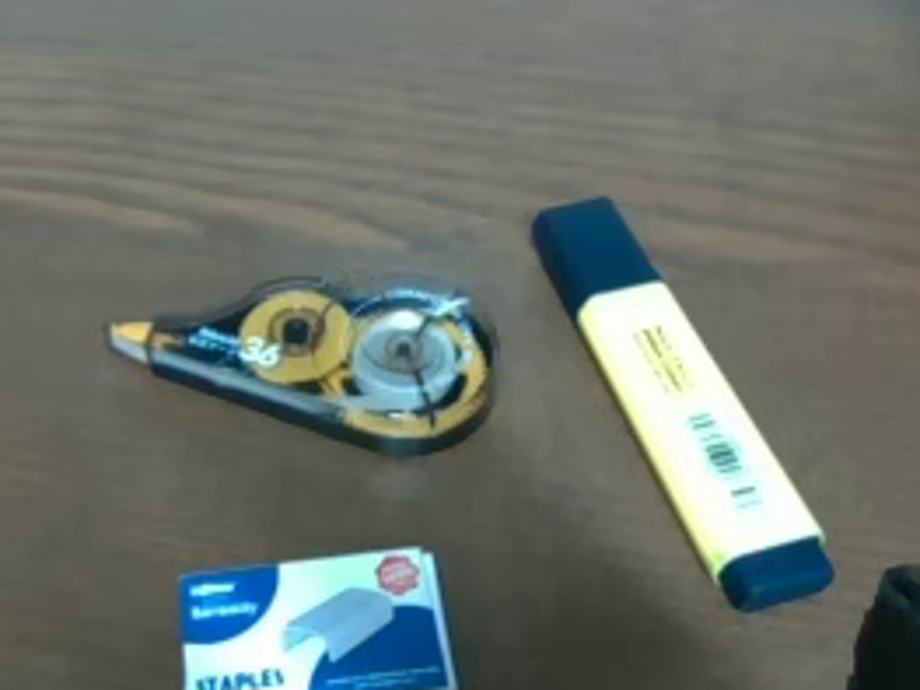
1. need width of the yellow highlighter
Report lengths in m. Format: JSON
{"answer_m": 0.024}
2. Looking at this photo, what's the depth of the yellow highlighter, in m? Format: JSON
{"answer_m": 0.239}
